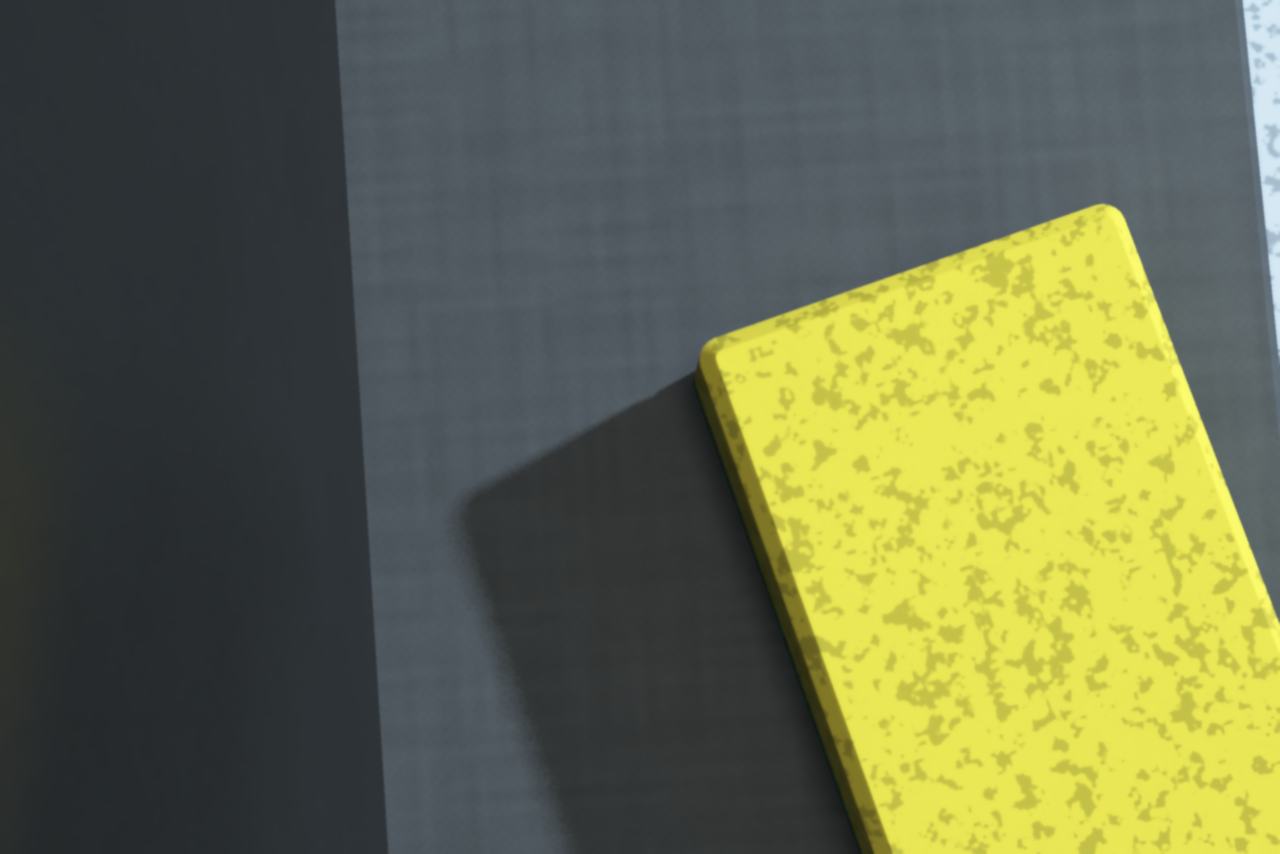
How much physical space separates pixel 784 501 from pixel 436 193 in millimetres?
73

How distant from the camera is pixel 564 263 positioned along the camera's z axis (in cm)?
23.4

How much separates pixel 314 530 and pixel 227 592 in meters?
0.04

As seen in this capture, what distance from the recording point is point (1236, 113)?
235mm

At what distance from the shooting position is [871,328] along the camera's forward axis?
20.3 cm

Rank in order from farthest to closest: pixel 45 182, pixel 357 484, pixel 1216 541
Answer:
pixel 357 484, pixel 1216 541, pixel 45 182

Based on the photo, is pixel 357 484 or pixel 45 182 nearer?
pixel 45 182

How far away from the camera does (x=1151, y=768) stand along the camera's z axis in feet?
0.65

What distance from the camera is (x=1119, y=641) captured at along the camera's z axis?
199 mm

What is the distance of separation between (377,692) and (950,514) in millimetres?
86

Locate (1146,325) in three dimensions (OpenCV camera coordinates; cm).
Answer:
(6.5, -1.3, 20.3)

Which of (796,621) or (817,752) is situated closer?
(796,621)

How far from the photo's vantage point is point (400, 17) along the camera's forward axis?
0.24 m

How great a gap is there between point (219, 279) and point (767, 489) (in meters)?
0.08

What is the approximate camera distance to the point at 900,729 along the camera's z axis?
0.20 metres

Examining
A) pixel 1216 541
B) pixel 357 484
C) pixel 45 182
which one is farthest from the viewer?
pixel 357 484

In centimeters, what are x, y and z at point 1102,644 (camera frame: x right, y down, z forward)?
(5.8, 2.7, 19.9)

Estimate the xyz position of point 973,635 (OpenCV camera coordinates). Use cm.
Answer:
(4.2, 2.6, 19.9)

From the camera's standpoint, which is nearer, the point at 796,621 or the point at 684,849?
the point at 796,621

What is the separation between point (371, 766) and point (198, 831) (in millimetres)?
85

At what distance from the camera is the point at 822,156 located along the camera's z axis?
235 mm

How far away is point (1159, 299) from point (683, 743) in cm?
9.5

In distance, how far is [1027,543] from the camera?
0.20 meters
